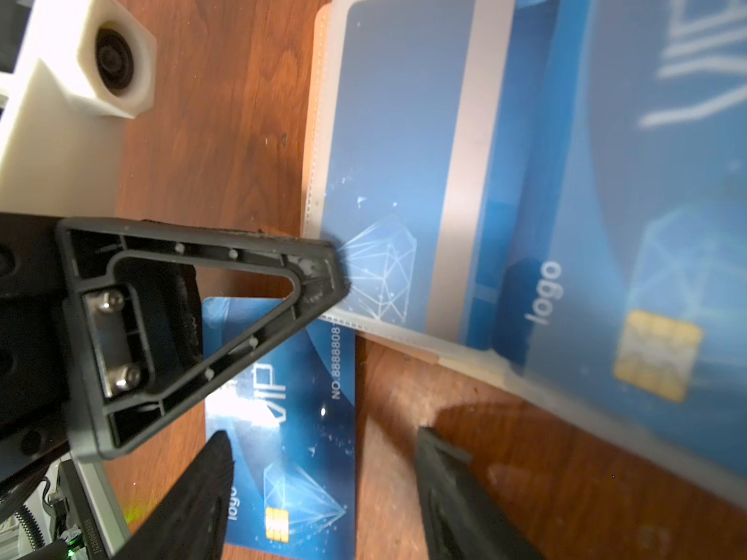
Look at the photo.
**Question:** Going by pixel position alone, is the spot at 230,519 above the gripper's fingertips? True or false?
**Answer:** False.

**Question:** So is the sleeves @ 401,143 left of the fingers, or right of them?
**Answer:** right

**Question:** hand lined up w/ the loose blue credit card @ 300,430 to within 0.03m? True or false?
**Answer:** True.

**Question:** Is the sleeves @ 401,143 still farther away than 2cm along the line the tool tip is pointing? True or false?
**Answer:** True.

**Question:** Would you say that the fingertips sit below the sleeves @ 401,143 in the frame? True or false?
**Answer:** True.

